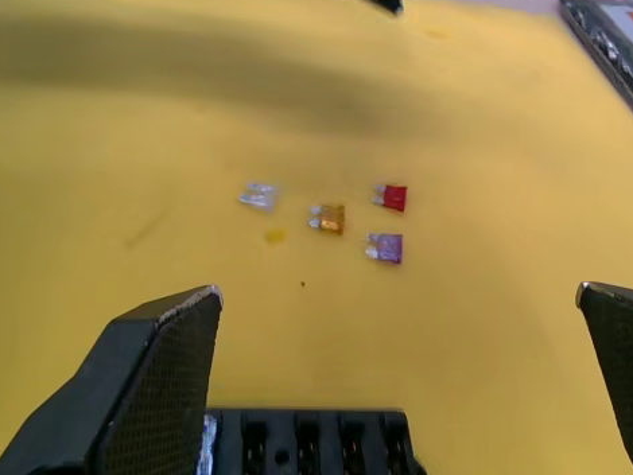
> the depth at the surface at [182, 338]?
(A) 8.3cm (B) 15.2cm (C) 50.3cm (D) 27.6cm
A
> Find the distance between the surface at [190, 117] and the camera.
(A) 17.2cm (B) 97.5cm (C) 30.7cm (D) 54.7cm
C
> The surface at [175, 267] closer than 58cm to the lens?
(A) No (B) Yes
B
